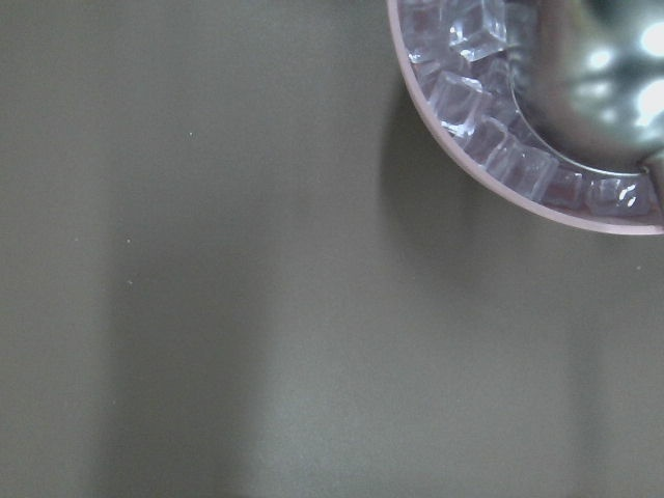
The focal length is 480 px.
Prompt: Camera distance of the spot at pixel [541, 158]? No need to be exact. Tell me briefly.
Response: 211 mm.

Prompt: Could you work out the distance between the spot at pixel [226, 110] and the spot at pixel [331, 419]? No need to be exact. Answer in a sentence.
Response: The distance is about 198 mm.

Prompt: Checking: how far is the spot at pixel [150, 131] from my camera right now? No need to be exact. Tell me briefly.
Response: Estimated at 291 mm.

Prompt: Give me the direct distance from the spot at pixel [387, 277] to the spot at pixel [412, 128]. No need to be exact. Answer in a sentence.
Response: The distance is about 91 mm.

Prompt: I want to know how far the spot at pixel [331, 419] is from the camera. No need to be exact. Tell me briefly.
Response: Depth: 293 mm.

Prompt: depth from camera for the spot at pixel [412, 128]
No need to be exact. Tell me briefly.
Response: About 286 mm from the camera.

